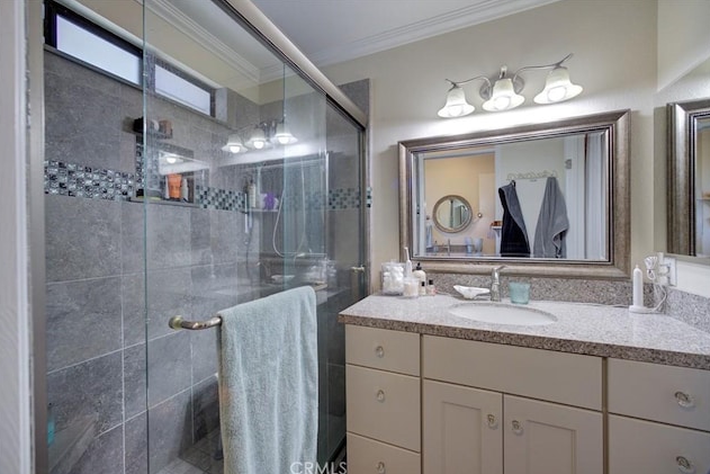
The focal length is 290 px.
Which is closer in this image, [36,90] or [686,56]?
[36,90]

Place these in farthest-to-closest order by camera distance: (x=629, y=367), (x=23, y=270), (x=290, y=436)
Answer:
(x=290, y=436), (x=629, y=367), (x=23, y=270)

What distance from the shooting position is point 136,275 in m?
1.22

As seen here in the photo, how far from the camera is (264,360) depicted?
36.9 inches

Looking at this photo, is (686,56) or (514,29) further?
(514,29)

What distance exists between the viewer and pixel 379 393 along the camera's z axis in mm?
1198

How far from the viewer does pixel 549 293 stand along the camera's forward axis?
1419 millimetres

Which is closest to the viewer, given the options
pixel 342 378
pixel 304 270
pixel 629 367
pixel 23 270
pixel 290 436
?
pixel 23 270

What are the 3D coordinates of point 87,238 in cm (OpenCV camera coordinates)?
(-100, 0, 108)

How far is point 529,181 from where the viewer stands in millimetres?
1463

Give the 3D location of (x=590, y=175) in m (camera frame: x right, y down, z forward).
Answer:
(1.11, -0.29, 1.37)

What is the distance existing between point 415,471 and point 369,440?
0.21 metres

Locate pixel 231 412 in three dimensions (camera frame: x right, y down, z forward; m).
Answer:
(-0.35, 0.50, 0.82)

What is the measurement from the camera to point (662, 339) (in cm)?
91

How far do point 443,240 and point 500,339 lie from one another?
0.70m

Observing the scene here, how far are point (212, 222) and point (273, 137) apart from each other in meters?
0.50

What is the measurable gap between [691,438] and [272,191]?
1.66 meters

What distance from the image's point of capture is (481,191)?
154cm

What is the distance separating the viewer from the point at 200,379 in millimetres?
1206

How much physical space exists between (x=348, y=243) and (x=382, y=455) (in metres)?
1.02

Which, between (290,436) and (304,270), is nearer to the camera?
(290,436)

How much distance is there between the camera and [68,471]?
0.99 m

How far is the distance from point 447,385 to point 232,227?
1209 millimetres
